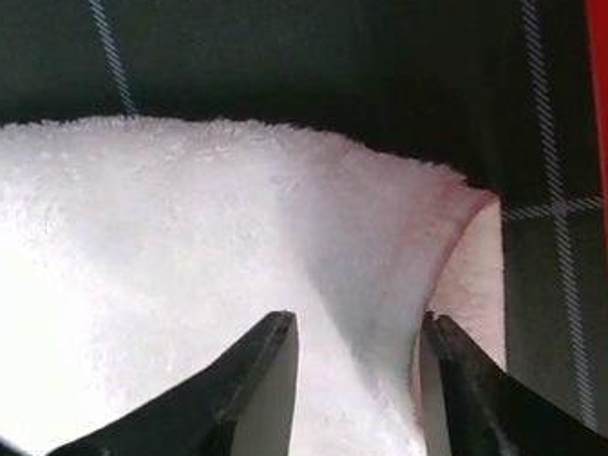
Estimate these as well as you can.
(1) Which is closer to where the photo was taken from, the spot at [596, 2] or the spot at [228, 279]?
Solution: The spot at [596, 2].
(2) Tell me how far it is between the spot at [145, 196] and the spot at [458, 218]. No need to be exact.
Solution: About 0.08 m.
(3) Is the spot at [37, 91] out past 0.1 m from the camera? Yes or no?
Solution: Yes.
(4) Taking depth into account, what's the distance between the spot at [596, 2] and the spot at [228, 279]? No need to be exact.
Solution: About 0.11 m.
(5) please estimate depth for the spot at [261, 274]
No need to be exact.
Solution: About 0.18 m.
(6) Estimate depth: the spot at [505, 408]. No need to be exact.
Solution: About 0.09 m.
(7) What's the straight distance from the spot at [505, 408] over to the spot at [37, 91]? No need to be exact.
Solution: About 0.16 m.
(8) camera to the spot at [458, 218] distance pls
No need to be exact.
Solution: About 0.15 m.
